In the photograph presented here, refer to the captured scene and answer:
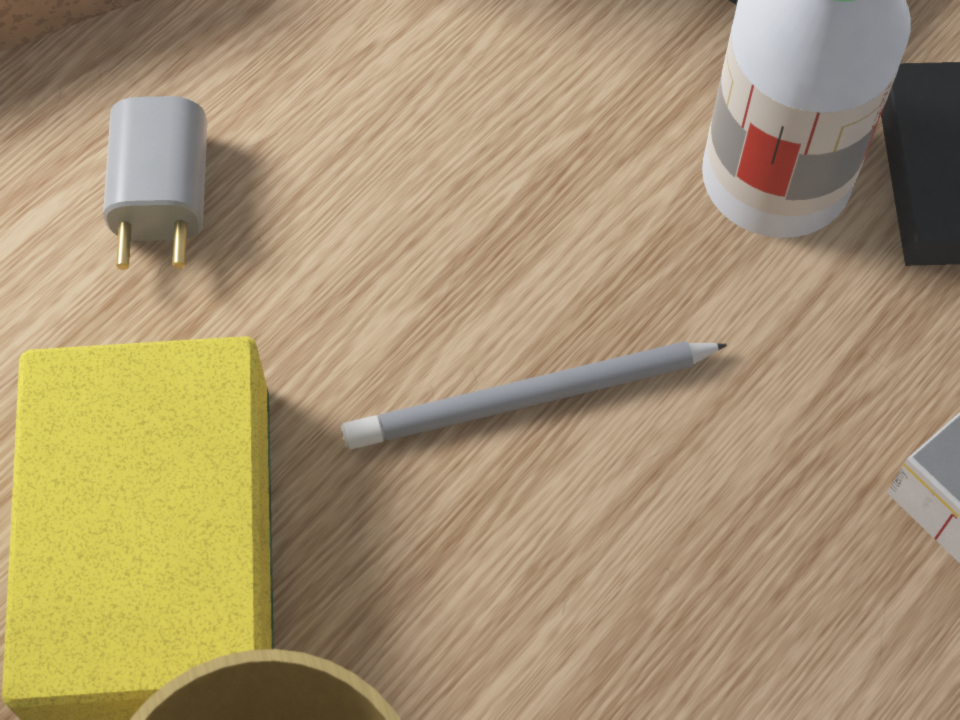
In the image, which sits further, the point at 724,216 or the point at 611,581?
the point at 724,216

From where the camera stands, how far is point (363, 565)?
551mm

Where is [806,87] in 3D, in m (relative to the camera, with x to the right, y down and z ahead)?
(0.099, -0.083, 0.524)

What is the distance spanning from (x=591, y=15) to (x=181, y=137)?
0.535 ft

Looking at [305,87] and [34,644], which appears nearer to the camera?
[34,644]

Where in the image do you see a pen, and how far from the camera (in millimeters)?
(525, 393), 568 millimeters

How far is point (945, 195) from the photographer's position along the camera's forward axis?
0.592 m

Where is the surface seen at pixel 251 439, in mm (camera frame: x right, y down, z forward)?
(-70, 24, 527)

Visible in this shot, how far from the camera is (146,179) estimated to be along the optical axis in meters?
0.583

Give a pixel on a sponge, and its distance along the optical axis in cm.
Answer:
(135, 522), 51.5 cm

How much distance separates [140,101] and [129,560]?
173 mm

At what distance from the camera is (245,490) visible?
0.520 metres

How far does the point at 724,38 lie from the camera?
641 mm

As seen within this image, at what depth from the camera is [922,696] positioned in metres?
0.533

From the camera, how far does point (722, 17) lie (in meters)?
0.645

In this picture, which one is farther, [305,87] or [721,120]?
[305,87]

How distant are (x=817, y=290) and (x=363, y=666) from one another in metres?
0.203

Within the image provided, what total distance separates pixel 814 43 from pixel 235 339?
0.655ft

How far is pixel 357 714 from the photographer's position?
0.450m
